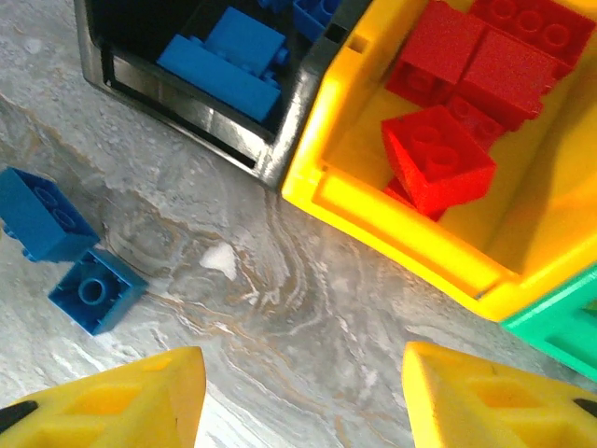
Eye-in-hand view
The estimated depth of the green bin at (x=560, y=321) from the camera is 152 mm.
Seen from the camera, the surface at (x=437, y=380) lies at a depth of 72 mm.
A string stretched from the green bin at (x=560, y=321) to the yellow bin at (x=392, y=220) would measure 81 mm.
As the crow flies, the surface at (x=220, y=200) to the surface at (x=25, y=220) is 96 mm.
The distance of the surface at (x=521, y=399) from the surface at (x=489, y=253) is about 145 mm.
